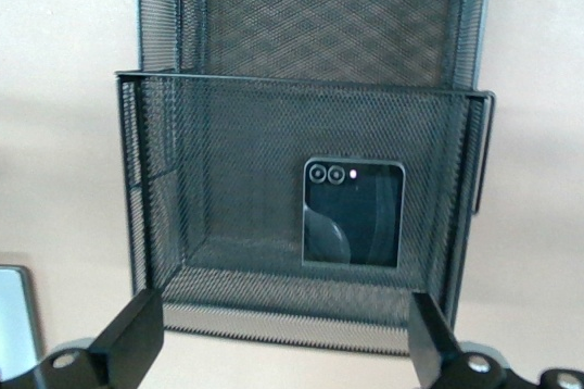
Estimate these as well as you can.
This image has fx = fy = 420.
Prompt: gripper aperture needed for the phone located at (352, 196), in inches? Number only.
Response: 3

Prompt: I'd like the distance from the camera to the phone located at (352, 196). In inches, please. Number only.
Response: 12

